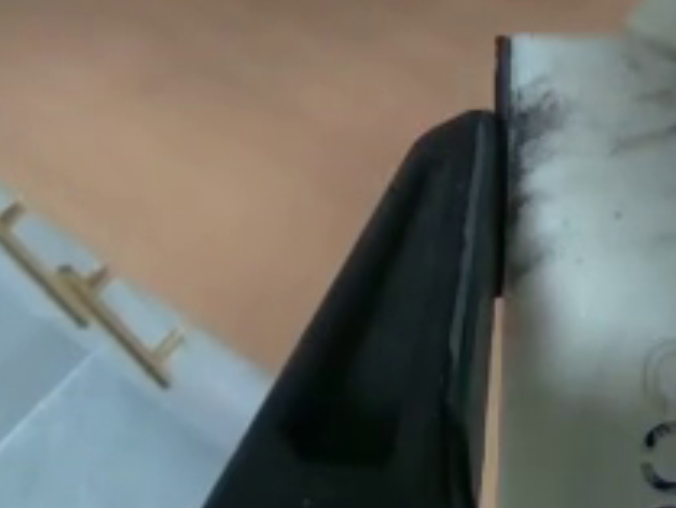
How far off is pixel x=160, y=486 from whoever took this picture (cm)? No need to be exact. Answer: It's roughly 140 centimetres from the lens.
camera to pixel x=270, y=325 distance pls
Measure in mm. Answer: Around 519 millimetres.
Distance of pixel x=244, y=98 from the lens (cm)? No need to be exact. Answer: 61 centimetres.
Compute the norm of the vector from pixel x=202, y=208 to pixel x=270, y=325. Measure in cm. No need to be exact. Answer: The distance is about 9 centimetres.
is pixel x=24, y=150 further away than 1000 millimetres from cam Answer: nope
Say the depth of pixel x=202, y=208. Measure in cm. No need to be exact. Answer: 57 centimetres or so.
